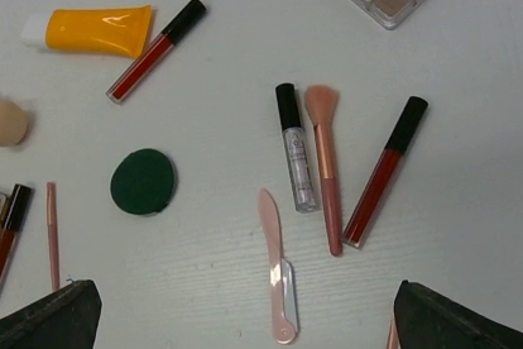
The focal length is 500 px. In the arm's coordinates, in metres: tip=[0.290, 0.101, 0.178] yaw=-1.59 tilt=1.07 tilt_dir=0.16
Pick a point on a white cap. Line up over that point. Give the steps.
White cap: at (36, 28)
Going straight down, the gripper lands at: (339, 304)
Offset right in the picture: about -0.244 m
Offset up in the picture: about 0.234 m
Picture right, in the arm's axes = (cos(yaw), sin(yaw)) = (cos(-1.59), sin(-1.59)) = (-0.019, -1.000)
Picture up, in the arm's axes = (-sin(yaw), cos(yaw)) = (1.000, -0.019)
Move = offset right * picture right + offset up * picture up = -0.244 * (-0.019, -1.000) + 0.234 * (1.000, -0.019) = (0.239, 0.240) m
Target = tip + move = (0.290, 0.101) + (0.239, 0.240) = (0.529, 0.341) m
Length of the move = sqrt(0.239^2 + 0.240^2) = 0.339 m
Lined up before the move (within 0.02 m)? 0.339 >= 0.02, so no
